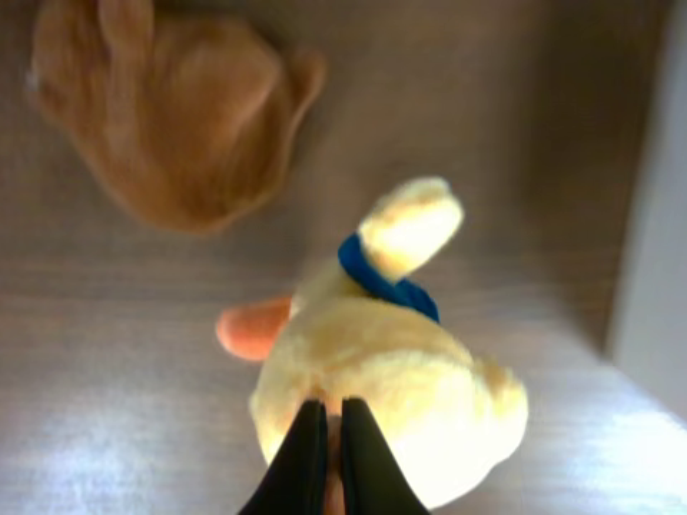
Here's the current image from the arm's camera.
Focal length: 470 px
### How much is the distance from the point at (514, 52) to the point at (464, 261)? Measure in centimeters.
10.8 centimeters

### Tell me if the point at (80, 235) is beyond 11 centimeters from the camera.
Yes

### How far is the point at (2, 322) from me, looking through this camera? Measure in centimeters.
27.0 centimeters

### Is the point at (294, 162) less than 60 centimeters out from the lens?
Yes

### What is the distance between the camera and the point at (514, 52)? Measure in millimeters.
231 millimeters

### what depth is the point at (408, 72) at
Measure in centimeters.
23.5 centimeters

